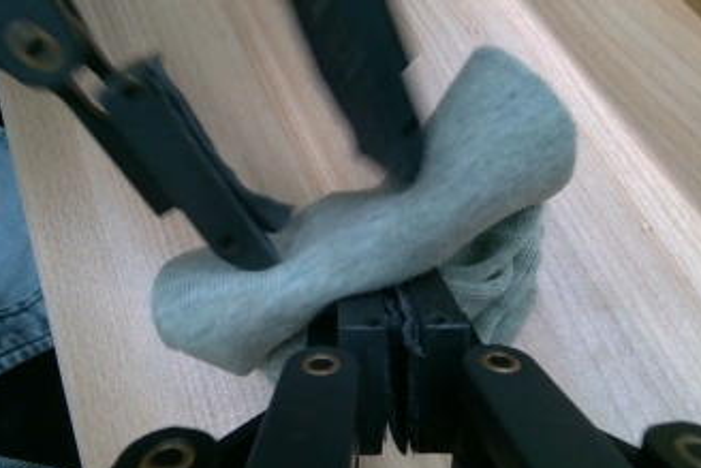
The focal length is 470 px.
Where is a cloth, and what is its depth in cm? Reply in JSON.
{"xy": [375, 236], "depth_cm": 7.3}
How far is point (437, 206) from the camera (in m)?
0.07
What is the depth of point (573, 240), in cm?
12.6
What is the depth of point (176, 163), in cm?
7.3
